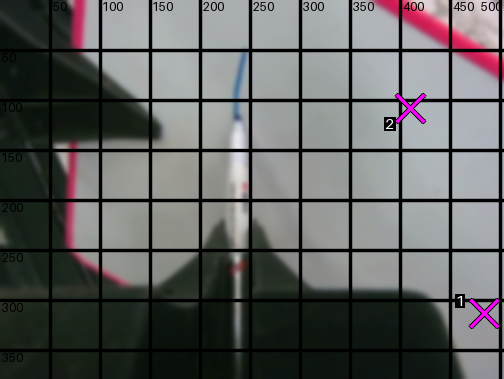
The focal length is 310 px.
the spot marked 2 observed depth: 14.5 cm.
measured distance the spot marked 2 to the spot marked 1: 15.9 cm.
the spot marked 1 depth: 20.6 cm.
